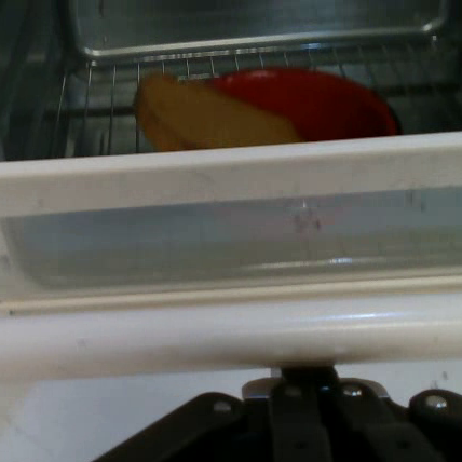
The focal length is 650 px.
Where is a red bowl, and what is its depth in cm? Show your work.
Location: (326, 107)
Endpoints: (304, 137), (306, 70)
Apparent size = √((306 - 304)² + (137 - 70)²) = 67 px
True size ≈ 4.8 cm
Distance from the camera = focal length × true size / apparent size = 650 × 4.8 / 67 = 46.6 cm
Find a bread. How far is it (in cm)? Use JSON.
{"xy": [180, 113], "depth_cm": 41.0}
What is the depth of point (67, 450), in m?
0.40
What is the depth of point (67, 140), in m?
0.58
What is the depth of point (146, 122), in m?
0.39
